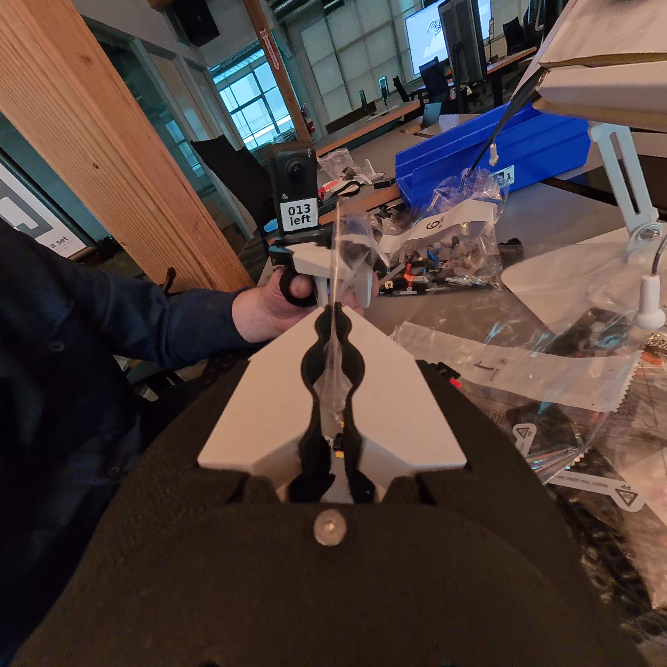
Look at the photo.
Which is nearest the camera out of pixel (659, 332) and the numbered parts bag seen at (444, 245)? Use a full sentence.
In the comparison between pixel (659, 332) and the numbered parts bag seen at (444, 245), the closer to the camera is pixel (659, 332).

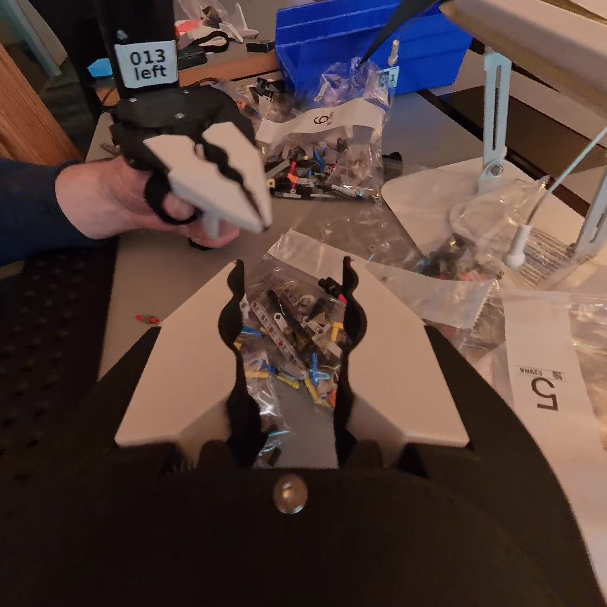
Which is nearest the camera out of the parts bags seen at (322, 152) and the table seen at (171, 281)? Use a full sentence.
In the comparison between the parts bags seen at (322, 152) and the table seen at (171, 281), the closer to the camera is the table.

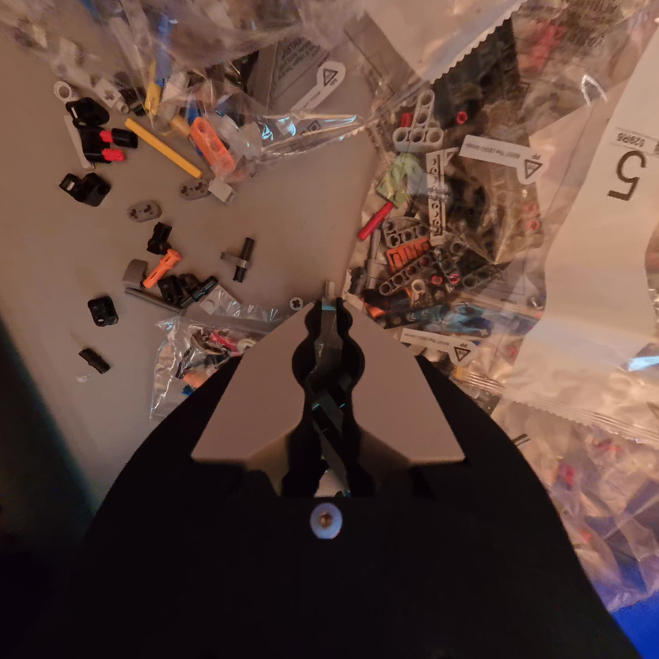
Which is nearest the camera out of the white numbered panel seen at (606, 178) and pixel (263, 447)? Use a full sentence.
In the comparison between the white numbered panel seen at (606, 178) and pixel (263, 447), the closer to the camera is pixel (263, 447).

